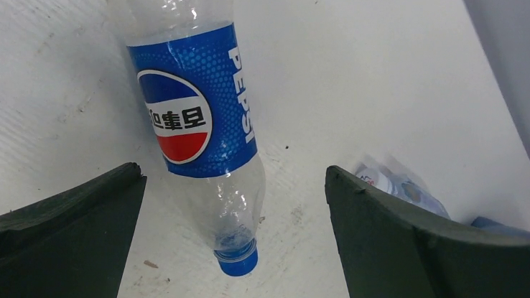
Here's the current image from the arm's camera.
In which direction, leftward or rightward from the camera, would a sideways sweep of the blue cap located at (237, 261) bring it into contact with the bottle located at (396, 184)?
rightward
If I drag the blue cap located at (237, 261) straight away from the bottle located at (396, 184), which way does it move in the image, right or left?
left
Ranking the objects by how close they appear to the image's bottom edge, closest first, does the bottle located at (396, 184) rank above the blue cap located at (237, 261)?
no
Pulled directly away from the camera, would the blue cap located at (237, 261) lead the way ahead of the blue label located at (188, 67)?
yes
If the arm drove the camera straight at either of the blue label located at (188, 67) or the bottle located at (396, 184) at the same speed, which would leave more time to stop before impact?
the bottle
